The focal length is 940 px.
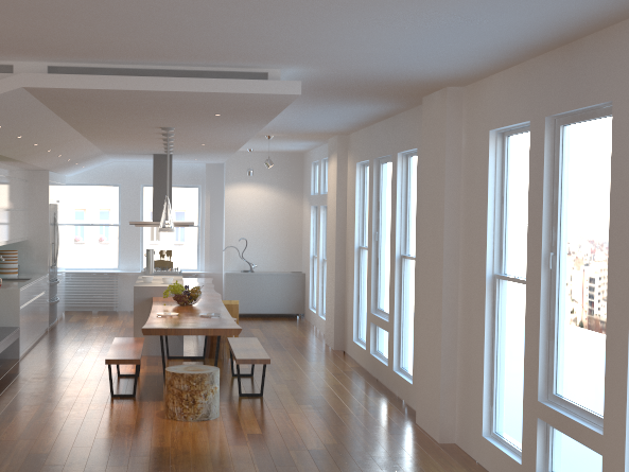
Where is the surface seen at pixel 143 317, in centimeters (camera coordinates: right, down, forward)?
(-203, 97, 1109)

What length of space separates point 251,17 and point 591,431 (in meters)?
2.73

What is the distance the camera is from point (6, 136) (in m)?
8.01

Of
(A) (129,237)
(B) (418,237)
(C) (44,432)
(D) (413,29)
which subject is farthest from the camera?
(A) (129,237)

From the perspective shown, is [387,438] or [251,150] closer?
[387,438]

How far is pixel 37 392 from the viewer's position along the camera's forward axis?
8756 millimetres

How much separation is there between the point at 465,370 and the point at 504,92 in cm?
208

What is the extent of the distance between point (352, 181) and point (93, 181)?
5981mm

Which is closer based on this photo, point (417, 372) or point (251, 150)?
point (417, 372)

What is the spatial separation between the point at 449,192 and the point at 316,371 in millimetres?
3736

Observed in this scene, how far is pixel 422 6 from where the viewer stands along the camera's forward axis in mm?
4360

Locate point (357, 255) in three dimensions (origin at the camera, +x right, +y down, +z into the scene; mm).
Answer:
(515, 228, 11259)

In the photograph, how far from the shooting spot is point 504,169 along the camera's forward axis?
6.54 meters

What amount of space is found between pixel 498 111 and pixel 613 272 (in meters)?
1.97

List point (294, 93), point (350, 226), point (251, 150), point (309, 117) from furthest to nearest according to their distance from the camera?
1. point (251, 150)
2. point (350, 226)
3. point (309, 117)
4. point (294, 93)

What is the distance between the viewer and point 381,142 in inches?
390

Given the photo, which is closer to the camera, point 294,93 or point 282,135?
point 294,93

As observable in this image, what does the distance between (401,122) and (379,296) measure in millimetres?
2108

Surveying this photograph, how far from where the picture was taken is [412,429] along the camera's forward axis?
25.2ft

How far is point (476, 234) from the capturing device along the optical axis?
22.3 feet

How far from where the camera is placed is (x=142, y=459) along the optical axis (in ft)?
21.4

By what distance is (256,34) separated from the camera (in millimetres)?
5067

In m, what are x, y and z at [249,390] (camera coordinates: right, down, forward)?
(-0.63, 1.50, 9.10)
